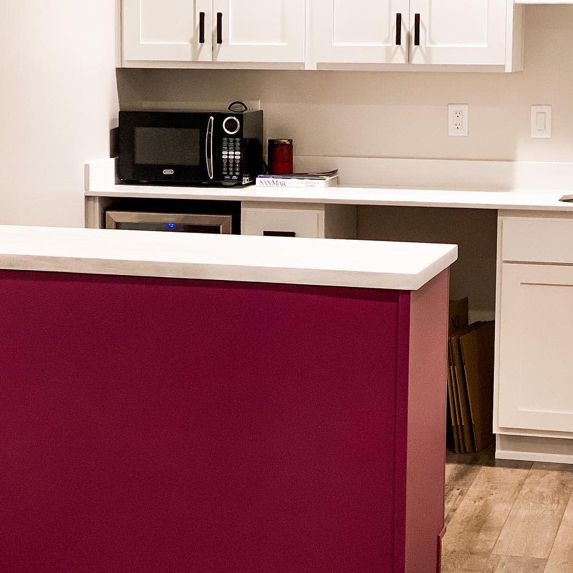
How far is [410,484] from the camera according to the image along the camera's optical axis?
265 cm

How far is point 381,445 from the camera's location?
259 centimetres

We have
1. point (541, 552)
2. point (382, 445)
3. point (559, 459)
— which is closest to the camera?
point (382, 445)

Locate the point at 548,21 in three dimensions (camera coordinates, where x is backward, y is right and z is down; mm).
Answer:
(-4346, 928, -938)

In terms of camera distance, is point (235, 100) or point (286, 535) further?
point (235, 100)

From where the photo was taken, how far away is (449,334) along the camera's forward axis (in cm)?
426

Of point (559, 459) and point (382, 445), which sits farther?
point (559, 459)

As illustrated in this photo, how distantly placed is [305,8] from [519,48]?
0.76m

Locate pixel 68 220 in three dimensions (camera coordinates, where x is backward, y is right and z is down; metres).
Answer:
(-4.08, -0.72, -0.22)

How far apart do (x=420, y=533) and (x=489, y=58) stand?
6.25 ft

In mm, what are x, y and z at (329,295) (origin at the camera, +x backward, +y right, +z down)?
(-2579, 90, 19)

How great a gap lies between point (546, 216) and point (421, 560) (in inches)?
58.4

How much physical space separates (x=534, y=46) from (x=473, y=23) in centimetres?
37

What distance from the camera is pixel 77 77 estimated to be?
161 inches

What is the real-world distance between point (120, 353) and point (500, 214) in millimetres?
1680

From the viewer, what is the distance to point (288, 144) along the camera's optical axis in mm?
4487

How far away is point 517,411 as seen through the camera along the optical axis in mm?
4037

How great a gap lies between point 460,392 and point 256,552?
5.36 feet

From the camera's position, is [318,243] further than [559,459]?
No

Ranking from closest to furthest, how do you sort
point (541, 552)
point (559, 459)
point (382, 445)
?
1. point (382, 445)
2. point (541, 552)
3. point (559, 459)

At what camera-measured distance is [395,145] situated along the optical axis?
15.0ft

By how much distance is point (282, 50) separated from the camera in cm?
427

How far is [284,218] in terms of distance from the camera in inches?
163
